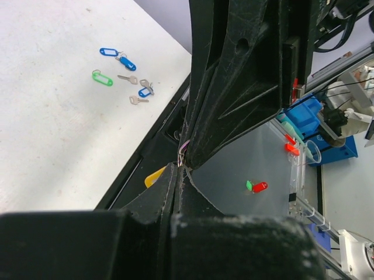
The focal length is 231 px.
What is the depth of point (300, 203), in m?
0.807
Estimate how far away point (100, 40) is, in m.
0.584
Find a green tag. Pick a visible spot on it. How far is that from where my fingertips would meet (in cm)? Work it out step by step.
Where the fingertips would meet: pixel (177, 169), depth ≈ 14.9 cm
Green tag: pixel (102, 78), depth ≈ 54.3 cm
Ahead = object depth - fingertip depth = 54.3 - 14.9 = 39.4 cm
Right of the fingertips ≈ -19.3 cm
Down from the fingertips ≈ -17.1 cm
Distance = √(ahead² + right² + down²) = √(39.4² + (-19.3)² + (-17.1)²) = 47.1 cm
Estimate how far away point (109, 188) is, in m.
0.454
